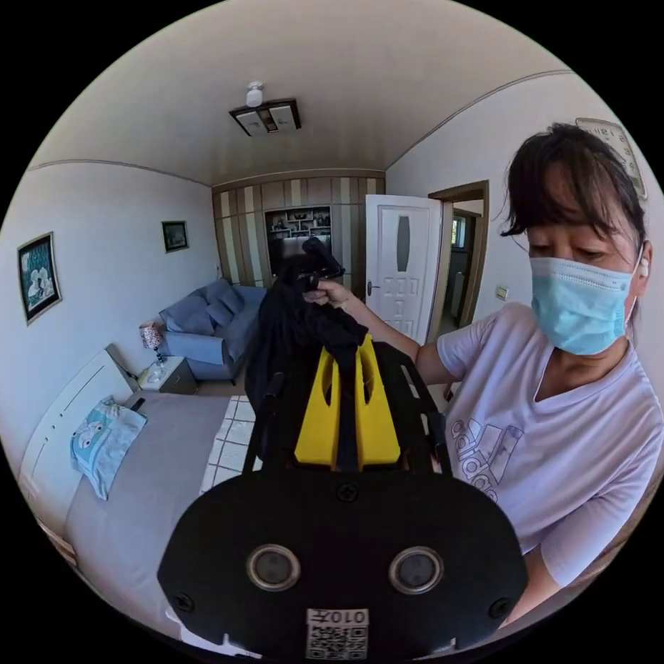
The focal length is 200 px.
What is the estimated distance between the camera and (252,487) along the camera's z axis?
0.045 metres

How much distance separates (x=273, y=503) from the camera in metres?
0.041

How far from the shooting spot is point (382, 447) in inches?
2.46

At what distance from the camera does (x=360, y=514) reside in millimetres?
39

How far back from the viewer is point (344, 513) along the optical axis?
39 millimetres

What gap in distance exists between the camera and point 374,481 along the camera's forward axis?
4.7cm

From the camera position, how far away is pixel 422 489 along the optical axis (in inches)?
1.68

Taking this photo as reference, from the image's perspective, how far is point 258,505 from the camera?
4.0 centimetres
